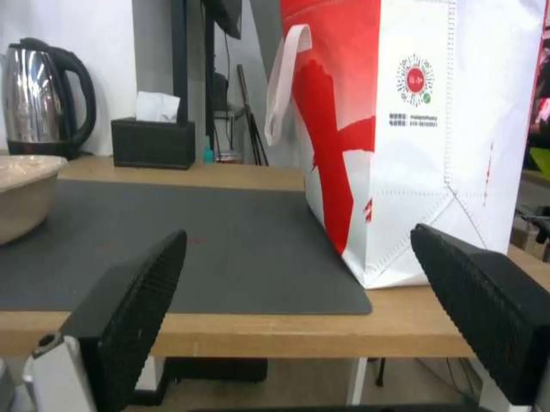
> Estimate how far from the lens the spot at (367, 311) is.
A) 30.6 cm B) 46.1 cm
A
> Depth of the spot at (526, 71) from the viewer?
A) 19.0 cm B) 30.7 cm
B
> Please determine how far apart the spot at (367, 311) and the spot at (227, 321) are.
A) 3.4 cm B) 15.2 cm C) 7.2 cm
B
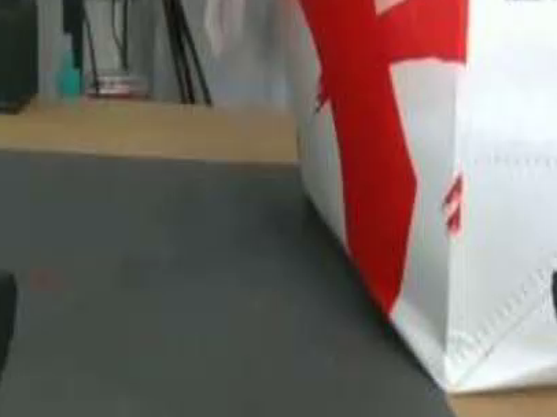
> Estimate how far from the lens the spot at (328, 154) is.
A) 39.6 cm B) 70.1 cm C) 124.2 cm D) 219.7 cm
A
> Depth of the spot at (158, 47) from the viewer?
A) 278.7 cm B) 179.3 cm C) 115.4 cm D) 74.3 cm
A
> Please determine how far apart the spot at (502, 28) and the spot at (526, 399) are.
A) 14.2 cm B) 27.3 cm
A
